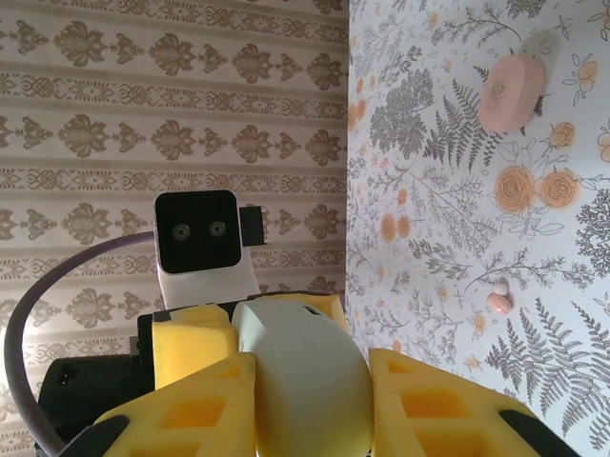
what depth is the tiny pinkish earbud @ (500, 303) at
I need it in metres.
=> about 0.318 m
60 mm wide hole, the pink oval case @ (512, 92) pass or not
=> yes
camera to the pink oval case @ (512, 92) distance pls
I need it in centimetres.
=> about 28.5 cm
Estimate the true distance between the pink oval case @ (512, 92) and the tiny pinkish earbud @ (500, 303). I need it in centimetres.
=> about 17.3 cm
